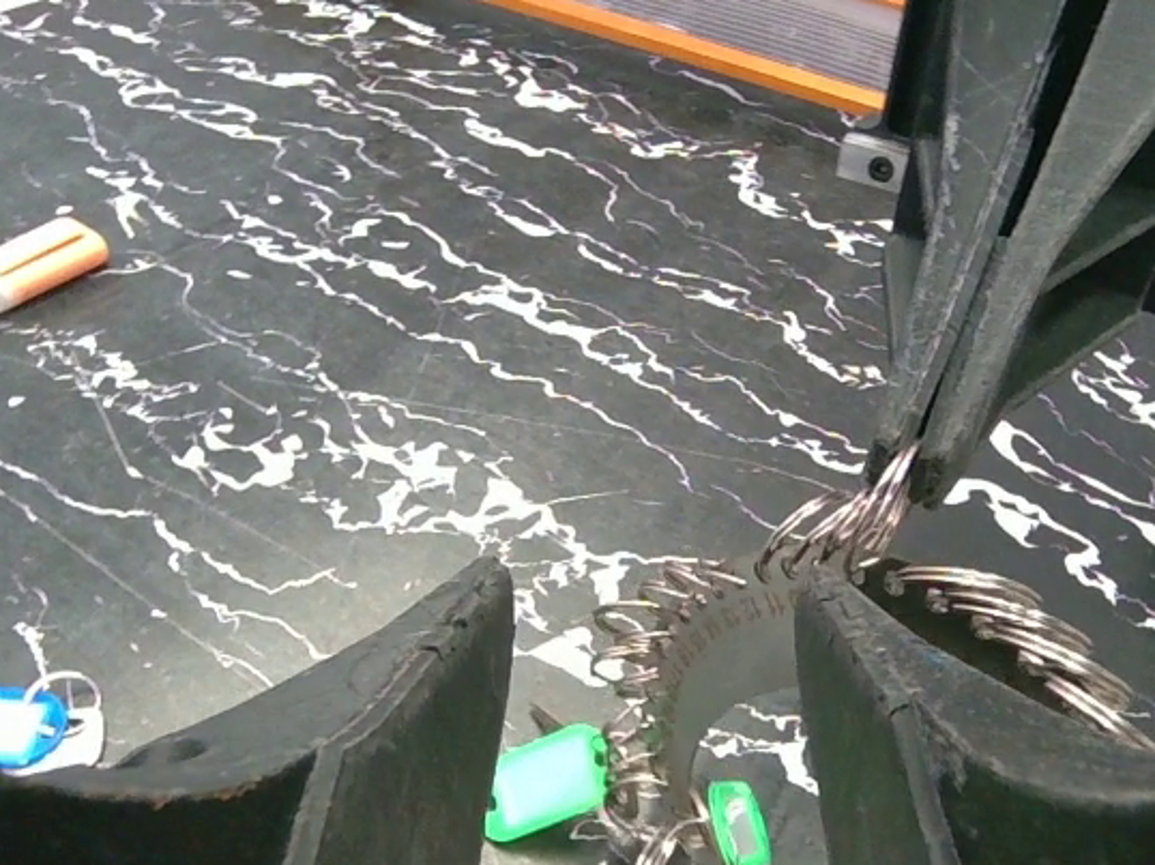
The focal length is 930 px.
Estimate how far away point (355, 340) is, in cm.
38.4
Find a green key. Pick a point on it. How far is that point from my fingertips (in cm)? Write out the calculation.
Where the fingertips would meet: pixel (650, 579), depth ≈ 14.9 cm
Green key: pixel (552, 771), depth ≈ 25.2 cm
Forward = object depth - fingertip depth = 25.2 - 14.9 = 10.3 cm
Right of the fingertips ≈ -2.8 cm
Down from the fingertips ≈ 6.5 cm
Total distance = √(forward² + right² + down²) = √(10.3² + (-2.8)² + 6.5²) = 12.5 cm
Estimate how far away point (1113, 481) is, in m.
0.38
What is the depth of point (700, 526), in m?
0.34
